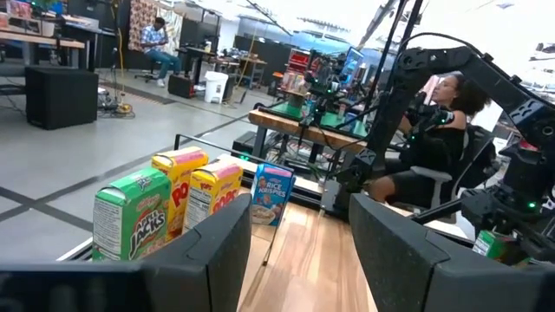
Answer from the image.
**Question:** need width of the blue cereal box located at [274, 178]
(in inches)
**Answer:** Approximately 3.0 in.

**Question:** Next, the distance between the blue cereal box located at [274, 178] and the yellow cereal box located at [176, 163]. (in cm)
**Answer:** Approximately 23.0 cm.

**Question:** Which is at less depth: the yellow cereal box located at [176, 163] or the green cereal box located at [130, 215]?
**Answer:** The green cereal box.

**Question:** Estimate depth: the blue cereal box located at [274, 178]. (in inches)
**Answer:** Approximately 22.3 in.

